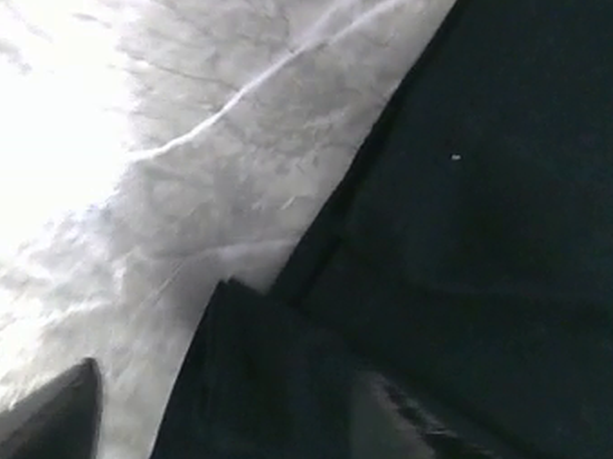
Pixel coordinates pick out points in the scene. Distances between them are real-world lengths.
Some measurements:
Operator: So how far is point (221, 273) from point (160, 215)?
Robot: approx. 2.1 cm
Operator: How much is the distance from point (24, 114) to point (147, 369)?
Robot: approx. 7.2 cm
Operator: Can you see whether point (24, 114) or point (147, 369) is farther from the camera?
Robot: point (147, 369)
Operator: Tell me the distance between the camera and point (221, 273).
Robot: approx. 17.8 cm
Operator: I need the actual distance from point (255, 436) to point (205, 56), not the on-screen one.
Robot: approx. 10.3 cm
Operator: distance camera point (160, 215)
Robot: approx. 17.1 cm
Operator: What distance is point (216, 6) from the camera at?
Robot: approx. 15.6 cm
